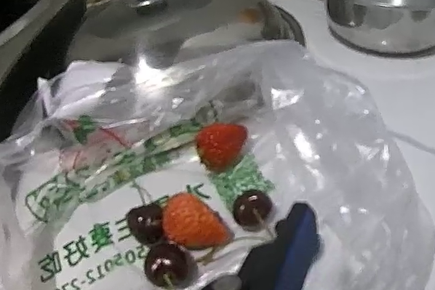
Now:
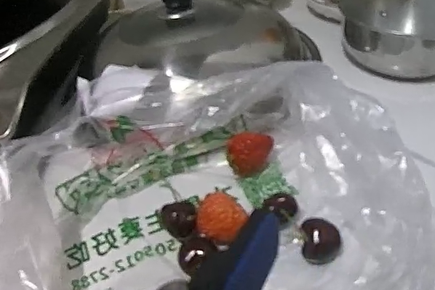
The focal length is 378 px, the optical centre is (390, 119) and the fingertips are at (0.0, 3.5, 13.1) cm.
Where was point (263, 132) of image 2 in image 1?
[235, 121]
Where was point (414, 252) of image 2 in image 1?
[399, 257]
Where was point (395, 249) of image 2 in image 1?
[378, 254]
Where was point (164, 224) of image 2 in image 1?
[132, 230]
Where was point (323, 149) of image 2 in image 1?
[297, 139]
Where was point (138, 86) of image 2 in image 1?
[99, 82]
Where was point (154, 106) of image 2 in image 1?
[114, 103]
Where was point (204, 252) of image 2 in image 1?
[170, 261]
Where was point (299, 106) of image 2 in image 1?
[270, 92]
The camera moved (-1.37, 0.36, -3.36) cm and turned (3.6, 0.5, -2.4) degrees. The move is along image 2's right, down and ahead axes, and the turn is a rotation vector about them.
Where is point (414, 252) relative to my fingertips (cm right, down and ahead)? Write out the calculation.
Match in image 1: (399, 257)
Lens distortion: small
Without the rotation = (399, 257) rotated by (-3.6, -0.5, 2.4) degrees = (389, 285)
Shift in y = 285 - 252 = 33 px
Pixels from centre = 285 - 119 = 166 px
Depth = (focal length × move down - pixels from centre × move ahead) / shift = (378 × 0.36 - 166 × (-3.36)) / 33 = (136.08 - (-557.76)) / 33 = 693.84 / 33 = 21.0 cm
Right of the camera ≈ 1.4 cm
Down from the camera ≈ 7.7 cm
From the fingertips = (right, down, depth) - fingertips = (1.4, 7.7, 21.0) - (0.0, 3.5, 13.1) = (1.4, 4.2, 7.9) cm
Between the fingers? no
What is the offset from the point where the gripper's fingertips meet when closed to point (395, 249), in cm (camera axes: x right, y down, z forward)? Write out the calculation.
Match in image 1: (378, 254)
Lens distortion: small
Without the rotation = (378, 254) rotated by (-3.6, -0.5, 2.4) degrees = (368, 281)
Shift in y = 281 - 249 = 32 px
Pixels from centre = 281 - 119 = 162 px
Depth = (focal length × move down - pixels from centre × move ahead) / shift = (378 × 0.36 - 162 × (-3.36)) / 32 = (136.08 - (-544.32)) / 32 = 680.4 / 32 = 21.3 cm
Right of the camera ≈ 0.3 cm
Down from the camera ≈ 7.5 cm
From the fingertips = (right, down, depth) - fingertips = (0.3, 7.5, 21.3) - (0.0, 3.5, 13.1) = (0.3, 4.0, 8.2) cm
Between the fingers? no
